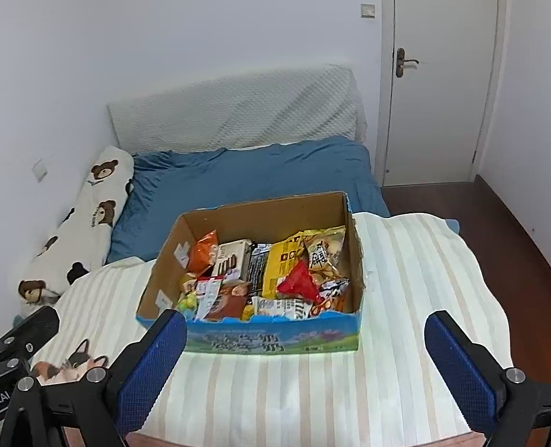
Q: How far away does point (202, 22) sit from the point where this was shot? Report lengths in meters. Format: JSON
A: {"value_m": 1.251}
Q: Point (296, 54): less than 2.2 m from camera? Format: JSON
A: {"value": true}
Q: Tell me how far it is between point (202, 22) and point (505, 267). Report lengths in meters. Format: JSON
A: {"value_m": 2.280}
Q: Let me know the depth of point (505, 267). Report lengths in meters. Format: JSON
A: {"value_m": 1.350}
Q: does the camera sit more than 0.7 m from point (75, 177)
Format: JSON
A: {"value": true}
Q: Point (508, 299) is how far from the camera? Report lengths in meters. Format: JSON
A: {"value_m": 1.193}
